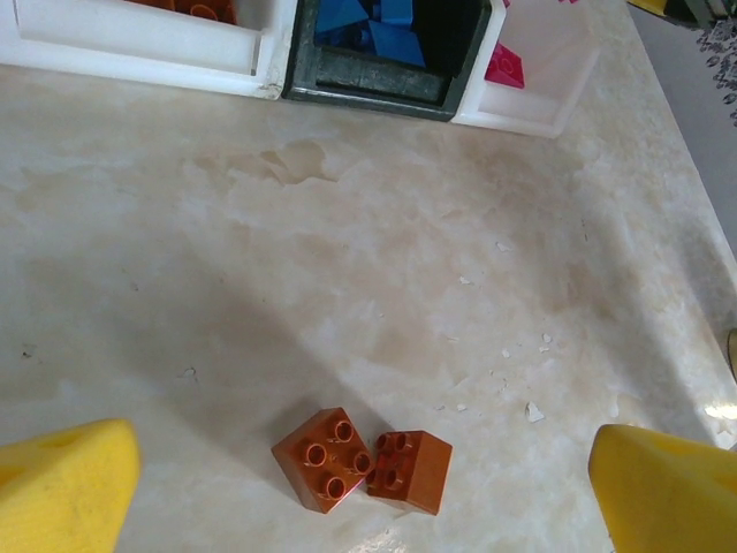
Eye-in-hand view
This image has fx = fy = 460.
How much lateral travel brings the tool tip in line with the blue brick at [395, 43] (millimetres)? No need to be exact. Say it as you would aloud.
Right by eighteen millimetres
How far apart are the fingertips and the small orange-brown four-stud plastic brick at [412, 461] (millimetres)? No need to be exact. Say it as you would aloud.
One hundred seventeen millimetres
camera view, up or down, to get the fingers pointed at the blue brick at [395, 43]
Up
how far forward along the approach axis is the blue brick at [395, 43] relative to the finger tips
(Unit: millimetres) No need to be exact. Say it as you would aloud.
Two hundred forty millimetres
